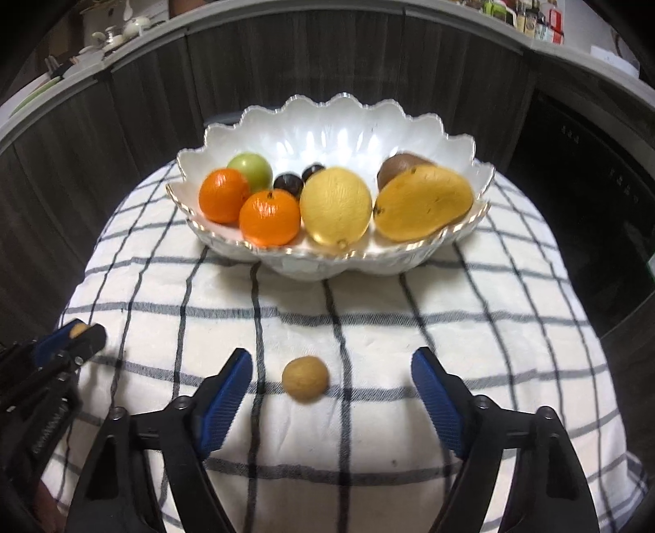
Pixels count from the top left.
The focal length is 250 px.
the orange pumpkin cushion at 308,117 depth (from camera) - Not in this picture
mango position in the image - 421,202
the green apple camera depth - 200 mm
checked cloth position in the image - 368,328
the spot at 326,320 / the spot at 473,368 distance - 107 mm
